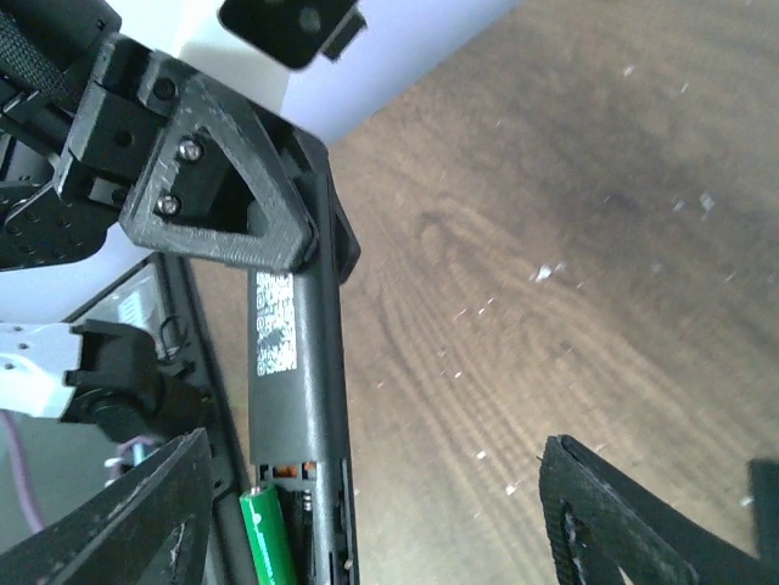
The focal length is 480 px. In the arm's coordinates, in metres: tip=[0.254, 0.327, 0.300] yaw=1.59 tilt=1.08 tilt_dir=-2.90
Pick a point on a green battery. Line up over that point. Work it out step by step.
Green battery: at (261, 506)
Going straight down, the gripper lands at: (554, 567)
Error right in the picture ~ -0.051 m
Error up in the picture ~ -0.001 m
Picture right, in the arm's axes = (cos(yaw), sin(yaw)) = (cos(1.59), sin(1.59)) = (-0.019, 1.000)
Picture up, in the arm's axes = (-sin(yaw), cos(yaw)) = (-1.000, -0.019)
Move = error right * picture right + error up * picture up = -0.051 * (-0.019, 1.000) + (-0.001) * (-1.000, -0.019) = (0.002, -0.051) m
New position = tip + move = (0.254, 0.327) + (0.002, -0.051) = (0.256, 0.276) m
Distance to move = sqrt(0.002**2 + (-0.051)**2) = 0.051 m
Lined up before moving (within 0.02 m)? 0.051 >= 0.02, so no
